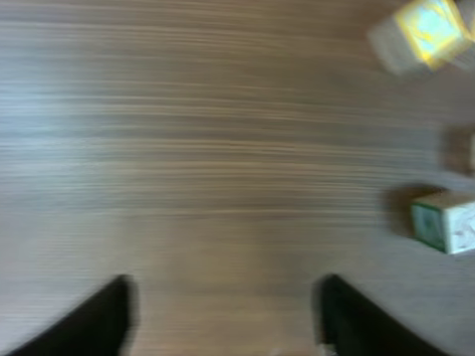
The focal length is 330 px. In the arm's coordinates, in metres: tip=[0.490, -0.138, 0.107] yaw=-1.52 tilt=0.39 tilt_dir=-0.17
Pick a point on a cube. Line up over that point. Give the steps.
Cube: at (454, 215)
Going straight down, the gripper lands at: (213, 214)
Error right in the image: about 0.141 m
Error up in the image: about 0.004 m
Image right, in the arm's axes = (cos(yaw), sin(yaw)) = (cos(-1.52), sin(-1.52)) = (0.051, -0.999)
Image up, in the arm's axes = (-sin(yaw), cos(yaw)) = (0.999, 0.051)
Move = error right * image right + error up * image up = 0.141 * (0.051, -0.999) + 0.004 * (0.999, 0.051) = (0.011, -0.141) m
Goal = tip + move = (0.490, -0.138) + (0.011, -0.141) = (0.501, -0.279) m
Length of the move = sqrt(0.011^2 + (-0.141)^2) = 0.141 m
Lined up before the move (within 0.02 m)? 0.141 >= 0.02, so no
